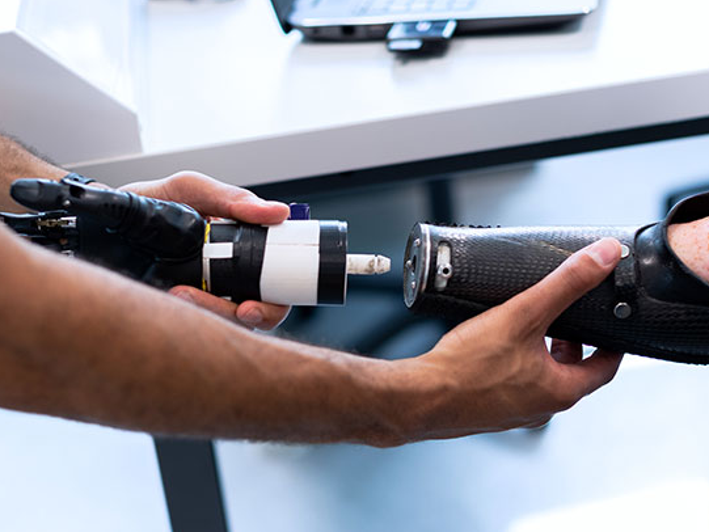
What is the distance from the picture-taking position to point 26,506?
153cm

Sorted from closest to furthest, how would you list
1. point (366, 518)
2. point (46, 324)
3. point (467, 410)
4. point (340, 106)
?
point (46, 324), point (467, 410), point (340, 106), point (366, 518)

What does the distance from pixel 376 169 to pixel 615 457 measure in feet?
2.64

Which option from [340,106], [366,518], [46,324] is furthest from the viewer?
[366,518]

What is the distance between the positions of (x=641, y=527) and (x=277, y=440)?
2.96 ft

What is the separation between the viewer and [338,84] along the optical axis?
3.09 feet

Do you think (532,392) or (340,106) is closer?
(532,392)

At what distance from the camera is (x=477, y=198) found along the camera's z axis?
1225 mm

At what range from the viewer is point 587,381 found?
723 millimetres

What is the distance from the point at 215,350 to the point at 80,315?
9 centimetres

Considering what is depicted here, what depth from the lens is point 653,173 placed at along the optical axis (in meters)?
1.37

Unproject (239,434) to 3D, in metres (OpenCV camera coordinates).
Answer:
(-0.07, 0.10, 0.58)

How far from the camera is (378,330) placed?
146 cm

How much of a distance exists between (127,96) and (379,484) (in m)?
0.80

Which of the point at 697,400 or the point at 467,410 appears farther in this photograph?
the point at 697,400

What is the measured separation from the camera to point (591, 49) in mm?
937

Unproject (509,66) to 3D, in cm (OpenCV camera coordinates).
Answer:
(15, -20, 93)

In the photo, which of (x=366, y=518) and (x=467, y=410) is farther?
(x=366, y=518)

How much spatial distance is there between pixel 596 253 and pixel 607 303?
49mm

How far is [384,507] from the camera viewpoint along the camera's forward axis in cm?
142

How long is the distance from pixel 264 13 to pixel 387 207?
270mm

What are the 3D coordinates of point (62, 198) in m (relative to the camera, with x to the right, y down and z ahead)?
(-0.19, -0.04, 0.61)

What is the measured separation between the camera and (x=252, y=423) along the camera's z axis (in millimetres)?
581
